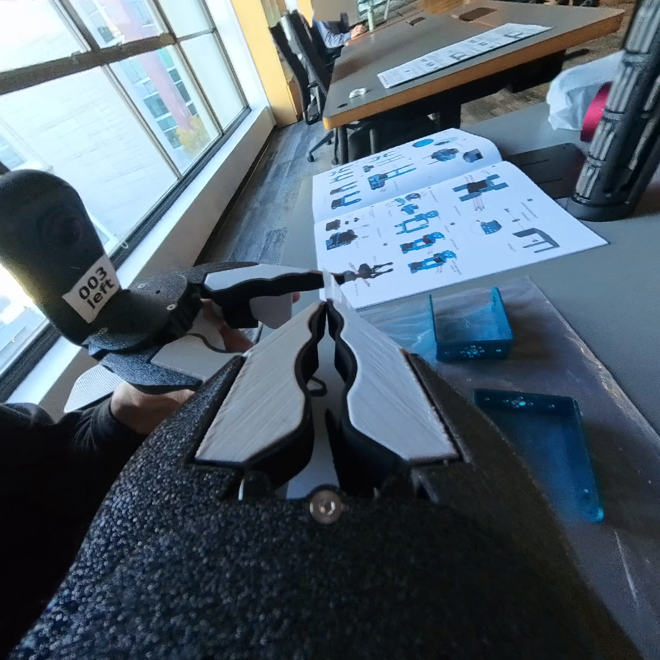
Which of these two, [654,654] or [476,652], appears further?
[654,654]

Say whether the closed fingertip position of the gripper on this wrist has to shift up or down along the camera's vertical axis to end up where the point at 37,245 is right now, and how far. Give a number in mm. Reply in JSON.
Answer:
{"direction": "up", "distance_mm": 26}

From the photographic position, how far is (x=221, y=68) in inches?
139.53

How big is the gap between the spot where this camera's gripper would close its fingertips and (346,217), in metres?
0.32

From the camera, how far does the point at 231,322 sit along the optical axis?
0.23 m

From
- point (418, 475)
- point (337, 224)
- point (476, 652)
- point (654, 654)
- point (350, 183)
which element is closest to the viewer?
point (476, 652)

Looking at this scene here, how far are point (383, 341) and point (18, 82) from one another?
244.6 cm

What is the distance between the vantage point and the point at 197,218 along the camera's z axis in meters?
2.19

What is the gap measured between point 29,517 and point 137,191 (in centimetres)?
249.0

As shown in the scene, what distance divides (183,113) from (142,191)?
1.21 meters

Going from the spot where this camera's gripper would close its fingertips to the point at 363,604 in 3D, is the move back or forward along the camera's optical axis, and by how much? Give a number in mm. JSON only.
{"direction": "back", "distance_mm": 112}

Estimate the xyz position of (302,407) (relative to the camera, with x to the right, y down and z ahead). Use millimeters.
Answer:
(-8, 21, 76)

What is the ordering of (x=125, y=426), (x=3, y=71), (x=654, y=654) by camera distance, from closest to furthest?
(x=654, y=654) → (x=125, y=426) → (x=3, y=71)

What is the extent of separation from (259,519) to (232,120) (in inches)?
185.51

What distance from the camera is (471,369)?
0.23m

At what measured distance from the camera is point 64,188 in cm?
14.2

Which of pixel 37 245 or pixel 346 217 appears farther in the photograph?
pixel 346 217

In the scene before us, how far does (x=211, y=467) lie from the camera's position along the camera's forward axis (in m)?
0.06

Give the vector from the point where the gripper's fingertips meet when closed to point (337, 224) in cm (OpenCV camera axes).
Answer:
(1.2, -14.4, 26.7)

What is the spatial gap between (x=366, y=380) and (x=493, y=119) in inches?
24.99

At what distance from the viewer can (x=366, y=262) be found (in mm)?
354

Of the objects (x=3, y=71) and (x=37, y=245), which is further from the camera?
(x=3, y=71)

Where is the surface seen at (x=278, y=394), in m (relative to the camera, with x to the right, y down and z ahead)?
(-0.015, 0.019, 0.080)

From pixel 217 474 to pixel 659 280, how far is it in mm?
344

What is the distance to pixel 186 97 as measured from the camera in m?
2.79

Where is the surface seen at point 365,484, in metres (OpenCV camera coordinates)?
(0.025, 0.109, 0.196)

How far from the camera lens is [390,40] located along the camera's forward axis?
1.40 metres
